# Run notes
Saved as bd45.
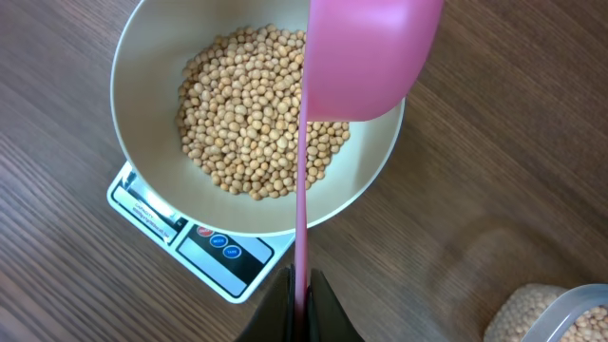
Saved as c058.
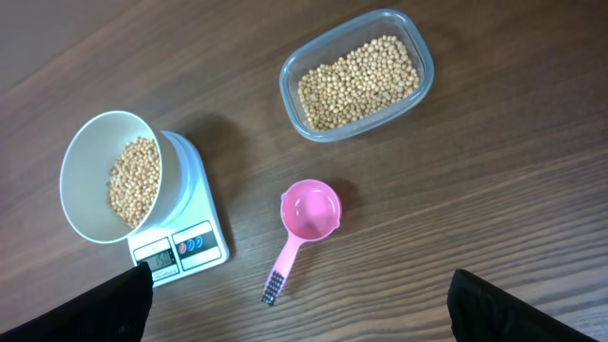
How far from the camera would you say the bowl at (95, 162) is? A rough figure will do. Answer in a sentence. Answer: From the lens, the bowl at (95, 162) is about 436 mm away.
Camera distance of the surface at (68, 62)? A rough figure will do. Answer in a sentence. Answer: Looking through the camera, the surface at (68, 62) is about 588 mm away.
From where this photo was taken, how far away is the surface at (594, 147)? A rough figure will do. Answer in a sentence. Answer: From the viewpoint of this photo, the surface at (594, 147) is 318 mm away.
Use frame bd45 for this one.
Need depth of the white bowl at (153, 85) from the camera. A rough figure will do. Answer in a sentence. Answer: In camera coordinates, the white bowl at (153, 85) has a depth of 202 mm.
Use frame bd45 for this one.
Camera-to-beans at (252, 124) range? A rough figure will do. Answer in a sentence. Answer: The distance from the camera to the beans at (252, 124) comes out to 212 mm.
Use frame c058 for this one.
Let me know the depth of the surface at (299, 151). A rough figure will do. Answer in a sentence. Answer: The depth of the surface at (299, 151) is 418 mm.
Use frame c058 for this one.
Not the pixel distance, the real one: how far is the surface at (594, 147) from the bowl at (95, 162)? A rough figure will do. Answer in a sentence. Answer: The 3D distance between the surface at (594, 147) and the bowl at (95, 162) comes to 611 mm.
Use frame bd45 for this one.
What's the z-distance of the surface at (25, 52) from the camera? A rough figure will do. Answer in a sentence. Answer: The camera sees the surface at (25, 52) at a depth of 281 mm.
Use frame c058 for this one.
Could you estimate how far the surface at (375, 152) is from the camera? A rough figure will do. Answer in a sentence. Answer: The surface at (375, 152) appears at a camera distance of 387 mm.
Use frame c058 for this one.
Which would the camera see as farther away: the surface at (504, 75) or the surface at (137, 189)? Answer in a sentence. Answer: For the surface at (504, 75) versus the surface at (137, 189), the deeper object is the surface at (137, 189).
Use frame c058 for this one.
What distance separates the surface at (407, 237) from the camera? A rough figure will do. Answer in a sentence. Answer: The range from the camera to the surface at (407, 237) is 363 mm.
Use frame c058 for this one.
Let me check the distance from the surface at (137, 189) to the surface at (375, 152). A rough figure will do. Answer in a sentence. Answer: The real-world distance between the surface at (137, 189) and the surface at (375, 152) is approximately 319 mm.
